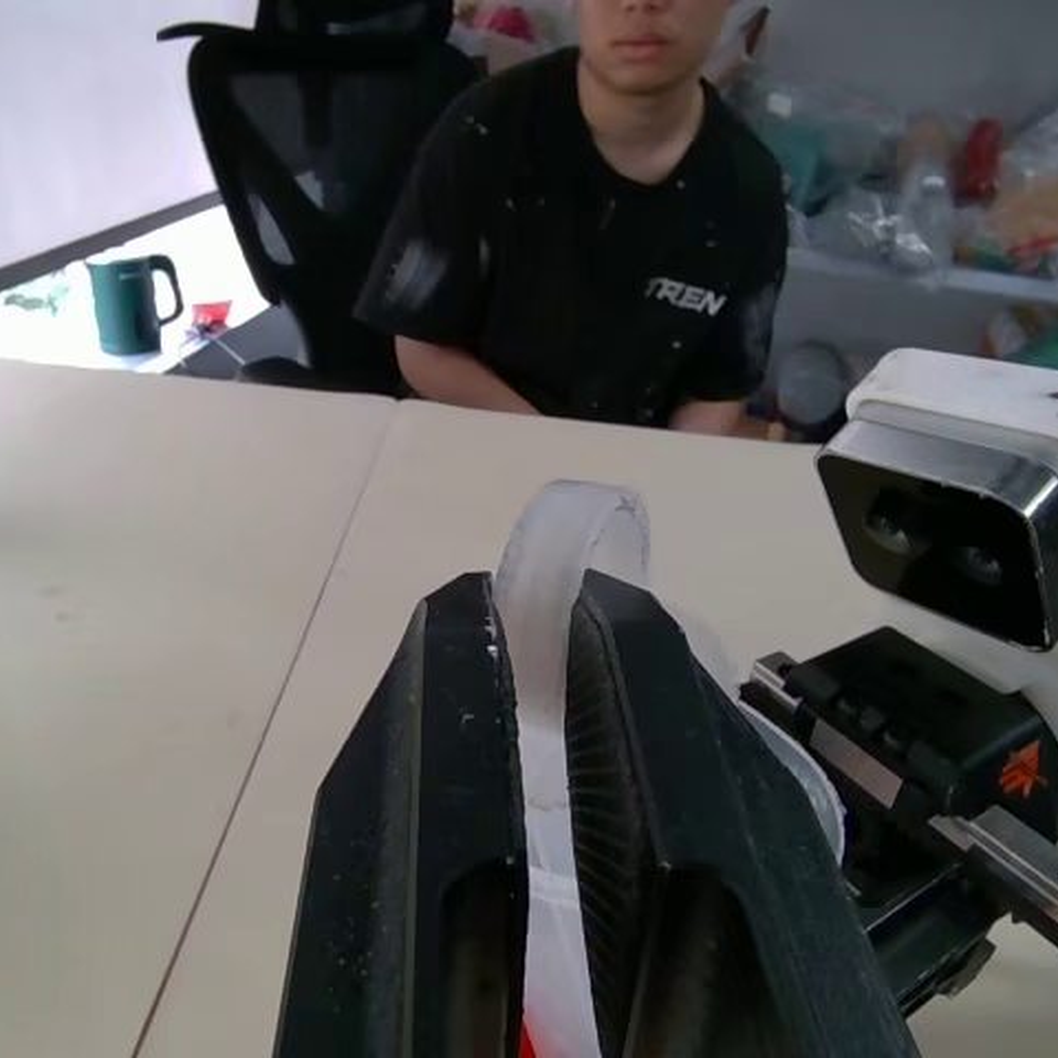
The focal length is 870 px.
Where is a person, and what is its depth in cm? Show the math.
Location: (616, 212)
Opposite edges: (395, 211), (785, 220)
Size in the image = √((785 - 395)² + (220 - 211)²) = 390 px
Real size ≈ 42.9 cm
Depth = focal length × real size / size in the image = 870 × 42.9 / 390 = 95.7 cm
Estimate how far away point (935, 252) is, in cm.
136.5
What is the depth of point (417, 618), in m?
0.09
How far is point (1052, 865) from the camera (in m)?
0.14
